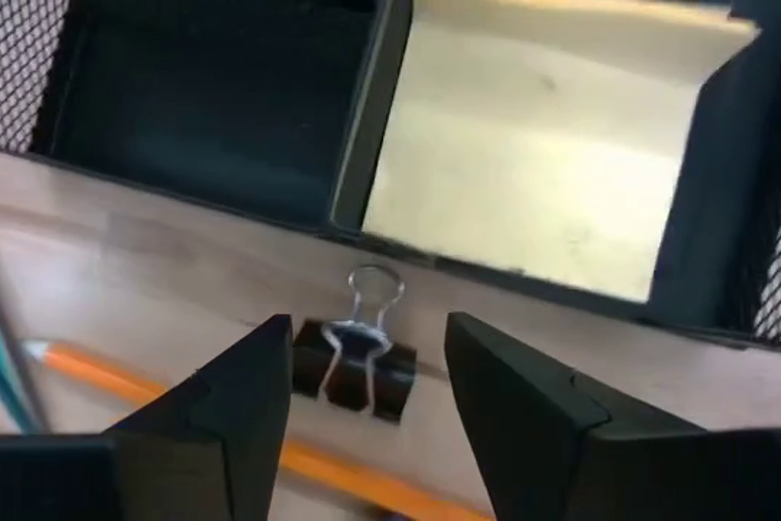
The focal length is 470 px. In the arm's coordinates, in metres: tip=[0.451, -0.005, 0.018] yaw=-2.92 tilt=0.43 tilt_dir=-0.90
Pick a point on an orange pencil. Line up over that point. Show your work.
Orange pencil: at (313, 463)
Spot straight below the gripper: (390, 327)
Error right in the picture ~ -0.021 m
Error up in the picture ~ -0.039 m
Picture right, in the arm's axes = (cos(yaw), sin(yaw)) = (cos(-2.92), sin(-2.92)) = (-0.976, -0.220)
Picture up, in the arm's axes = (-sin(yaw), cos(yaw)) = (0.220, -0.976)
Move = error right * picture right + error up * picture up = -0.021 * (-0.976, -0.220) + (-0.039) * (0.220, -0.976) = (0.012, 0.043) m
New position = tip + move = (0.451, -0.005) + (0.012, 0.043) = (0.463, 0.038) m
Length of the move = sqrt(0.012**2 + 0.043**2) = 0.045 m
Lined up before moving (within 0.02 m)? 0.045 >= 0.02, so no
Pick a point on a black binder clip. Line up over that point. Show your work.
Black binder clip: at (355, 368)
Spot straight below the gripper: (390, 327)
Error right in the picture ~ -0.010 m
Error up in the picture ~ -0.011 m
Picture right, in the arm's axes = (cos(yaw), sin(yaw)) = (cos(-2.92), sin(-2.92)) = (-0.976, -0.220)
Picture up, in the arm's axes = (-sin(yaw), cos(yaw)) = (0.220, -0.976)
Move = error right * picture right + error up * picture up = -0.010 * (-0.976, -0.220) + (-0.011) * (0.220, -0.976) = (0.007, 0.013) m
New position = tip + move = (0.451, -0.005) + (0.007, 0.013) = (0.458, 0.008) m
Length of the move = sqrt(0.007**2 + 0.013**2) = 0.015 m
Lined up before moving (within 0.02 m)? 0.015 < 0.02, so yes
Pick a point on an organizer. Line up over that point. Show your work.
Organizer: at (210, 102)
Spot straight below the gripper: (390, 327)
Error right in the picture ~ -0.055 m
Error up in the picture ~ 0.067 m
Picture right, in the arm's axes = (cos(yaw), sin(yaw)) = (cos(-2.92), sin(-2.92)) = (-0.976, -0.220)
Picture up, in the arm's axes = (-sin(yaw), cos(yaw)) = (0.220, -0.976)
Move = error right * picture right + error up * picture up = -0.055 * (-0.976, -0.220) + 0.067 * (0.220, -0.976) = (0.068, -0.053) m
New position = tip + move = (0.451, -0.005) + (0.068, -0.053) = (0.519, -0.058) m
Length of the move = sqrt(0.068**2 + (-0.053)**2) = 0.086 m
Lined up before moving (within 0.02 m)? 0.086 >= 0.02, so no
